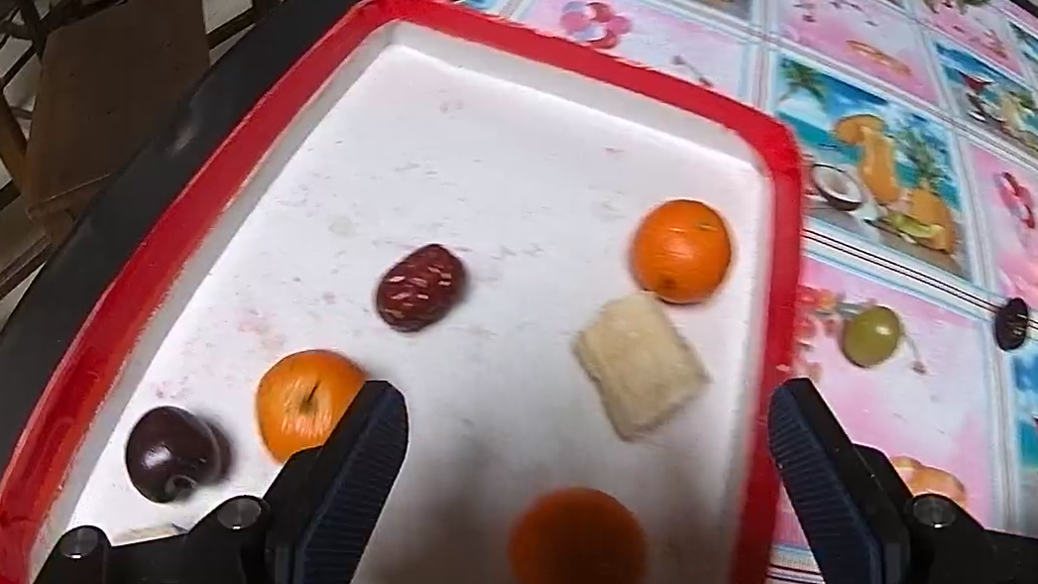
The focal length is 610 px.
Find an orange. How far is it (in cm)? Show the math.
Location: (679, 255)
Edge pixels: (639, 224), (724, 277)
Span in the image = sqrt((724 - 639)^2 + (277 - 224)^2) = 100 px
True span: about 3.5 cm
Depth = focal length * true span / span in the image = 610 * 3.5 / 100 = 21.4 cm
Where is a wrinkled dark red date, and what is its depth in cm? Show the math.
Location: (426, 282)
Edge pixels: (386, 322), (454, 254)
Span in the image = sqrt((454 - 386)^2 + (322 - 254)^2) = 96 px
True span: about 3.1 cm
Depth = focal length * true span / span in the image = 610 * 3.1 / 96 = 19.7 cm
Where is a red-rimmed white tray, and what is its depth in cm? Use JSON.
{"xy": [515, 148], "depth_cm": 25.3}
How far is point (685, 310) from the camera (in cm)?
22.3
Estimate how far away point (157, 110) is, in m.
0.569
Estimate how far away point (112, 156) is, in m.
0.519
